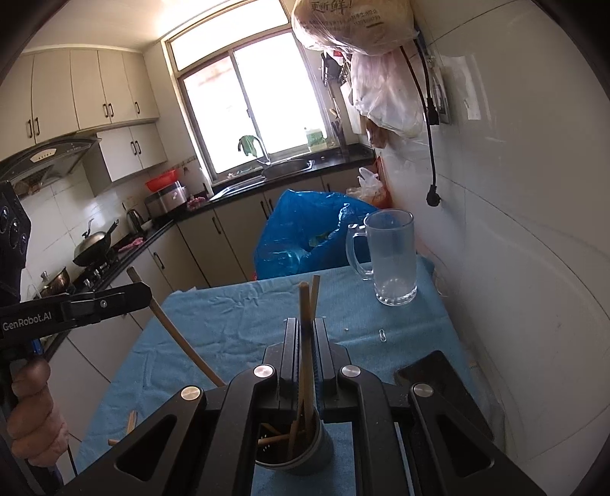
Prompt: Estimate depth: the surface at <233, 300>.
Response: About 532 millimeters

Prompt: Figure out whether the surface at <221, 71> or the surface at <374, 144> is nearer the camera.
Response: The surface at <374, 144>

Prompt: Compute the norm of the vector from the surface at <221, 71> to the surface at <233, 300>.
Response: About 2044 millimeters

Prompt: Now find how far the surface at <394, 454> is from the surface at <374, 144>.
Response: About 995 millimeters

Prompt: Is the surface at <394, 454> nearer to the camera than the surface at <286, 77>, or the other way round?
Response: The surface at <394, 454>

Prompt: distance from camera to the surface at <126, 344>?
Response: About 935 millimeters

